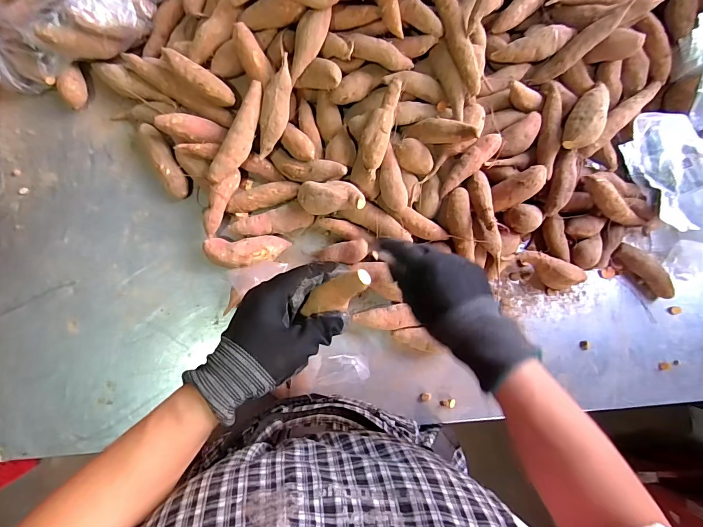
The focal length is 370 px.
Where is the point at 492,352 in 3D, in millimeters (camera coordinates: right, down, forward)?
(116, 74, 308)

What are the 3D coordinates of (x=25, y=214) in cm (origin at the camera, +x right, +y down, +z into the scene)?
(-46.9, -7.0, 53.7)

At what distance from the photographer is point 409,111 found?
53.4 cm

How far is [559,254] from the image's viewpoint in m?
0.57

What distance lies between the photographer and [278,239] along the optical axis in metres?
0.54

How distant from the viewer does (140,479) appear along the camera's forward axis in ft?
0.87

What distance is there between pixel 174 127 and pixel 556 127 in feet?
1.78

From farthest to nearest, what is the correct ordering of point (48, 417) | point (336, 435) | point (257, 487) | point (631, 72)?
point (631, 72) → point (48, 417) → point (336, 435) → point (257, 487)

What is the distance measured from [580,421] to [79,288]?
62.4cm

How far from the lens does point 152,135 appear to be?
53.0 centimetres

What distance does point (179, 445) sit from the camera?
0.28 metres

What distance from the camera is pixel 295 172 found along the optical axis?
53.3 centimetres

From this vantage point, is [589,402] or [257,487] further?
[589,402]

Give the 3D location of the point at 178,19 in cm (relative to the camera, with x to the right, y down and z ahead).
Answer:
(-25.3, -35.7, 54.5)

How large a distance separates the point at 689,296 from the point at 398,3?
0.62 m

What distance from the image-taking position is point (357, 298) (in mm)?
561

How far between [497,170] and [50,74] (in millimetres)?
653

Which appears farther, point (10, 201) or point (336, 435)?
point (10, 201)

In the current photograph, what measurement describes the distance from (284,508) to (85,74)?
0.65m

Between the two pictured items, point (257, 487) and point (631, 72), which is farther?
point (631, 72)

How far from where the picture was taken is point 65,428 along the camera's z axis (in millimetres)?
508

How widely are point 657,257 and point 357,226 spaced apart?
48.5 centimetres

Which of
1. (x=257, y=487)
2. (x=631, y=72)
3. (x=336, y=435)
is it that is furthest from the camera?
(x=631, y=72)
